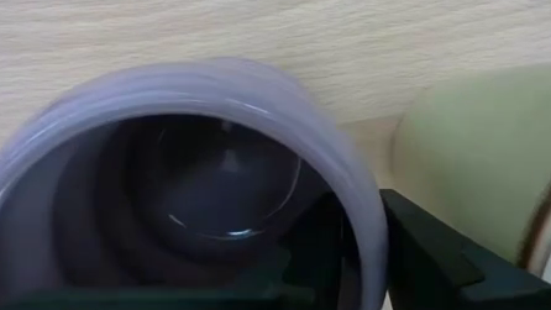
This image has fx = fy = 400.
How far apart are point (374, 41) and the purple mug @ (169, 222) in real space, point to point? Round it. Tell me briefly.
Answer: Point (374, 41) and the purple mug @ (169, 222) are 0.11 metres apart.
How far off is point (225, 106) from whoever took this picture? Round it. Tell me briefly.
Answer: The camera sees point (225, 106) at a depth of 0.08 metres.
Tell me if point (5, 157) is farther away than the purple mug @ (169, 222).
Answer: No.
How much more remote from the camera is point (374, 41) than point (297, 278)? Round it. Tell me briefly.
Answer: The camera's distance to point (374, 41) is greater than its distance to point (297, 278) by 0.11 metres.
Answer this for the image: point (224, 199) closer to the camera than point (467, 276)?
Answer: No.
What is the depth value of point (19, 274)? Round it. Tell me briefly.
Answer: The distance from the camera to point (19, 274) is 0.10 metres.
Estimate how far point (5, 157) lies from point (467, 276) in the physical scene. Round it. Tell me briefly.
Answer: Point (467, 276) and point (5, 157) are 0.09 metres apart.
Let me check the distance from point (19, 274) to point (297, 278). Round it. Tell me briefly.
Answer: The actual distance between point (19, 274) and point (297, 278) is close to 0.08 metres.
